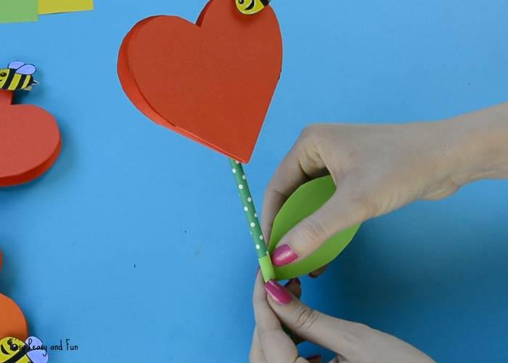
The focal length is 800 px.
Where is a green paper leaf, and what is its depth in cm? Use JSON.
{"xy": [299, 213], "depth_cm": 43.9}
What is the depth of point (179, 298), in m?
0.473
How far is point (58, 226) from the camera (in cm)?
49.6
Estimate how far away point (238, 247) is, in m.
0.486
